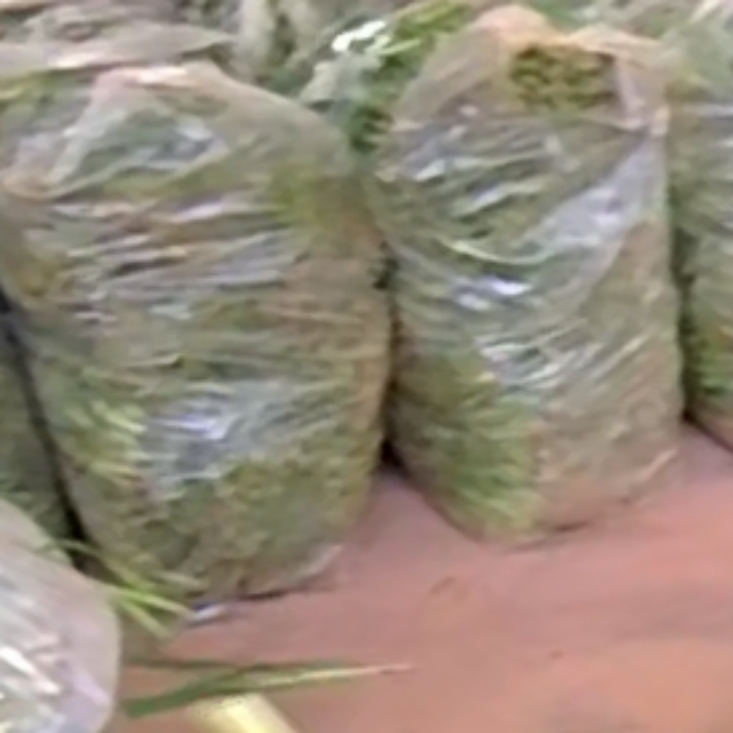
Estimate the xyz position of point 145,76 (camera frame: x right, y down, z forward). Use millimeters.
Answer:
(-213, -280, 1565)

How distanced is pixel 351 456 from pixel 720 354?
0.397 metres

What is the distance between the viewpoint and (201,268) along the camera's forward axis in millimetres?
1491

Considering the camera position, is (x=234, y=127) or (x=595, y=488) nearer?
(x=234, y=127)

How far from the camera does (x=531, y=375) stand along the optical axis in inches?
61.21

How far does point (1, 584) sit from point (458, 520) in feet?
3.159

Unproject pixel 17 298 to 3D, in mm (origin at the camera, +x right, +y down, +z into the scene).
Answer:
(-330, -64, 1521)

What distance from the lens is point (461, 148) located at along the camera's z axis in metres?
1.475

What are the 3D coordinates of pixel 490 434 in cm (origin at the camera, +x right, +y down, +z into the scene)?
(12.1, 6.7, 155.9)

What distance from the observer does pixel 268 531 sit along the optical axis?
5.025ft

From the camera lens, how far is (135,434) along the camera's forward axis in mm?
1499

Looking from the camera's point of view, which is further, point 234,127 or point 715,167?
point 715,167

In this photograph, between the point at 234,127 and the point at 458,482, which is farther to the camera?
the point at 458,482

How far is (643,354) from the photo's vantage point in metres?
1.592

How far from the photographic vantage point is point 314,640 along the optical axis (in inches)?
59.77

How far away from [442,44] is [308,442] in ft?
1.290

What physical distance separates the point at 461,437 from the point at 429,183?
25.1 centimetres

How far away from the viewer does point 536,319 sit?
60.79 inches

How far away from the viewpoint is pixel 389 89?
61.22 inches

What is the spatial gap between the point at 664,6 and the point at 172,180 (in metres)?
0.588

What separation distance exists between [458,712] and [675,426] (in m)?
0.439
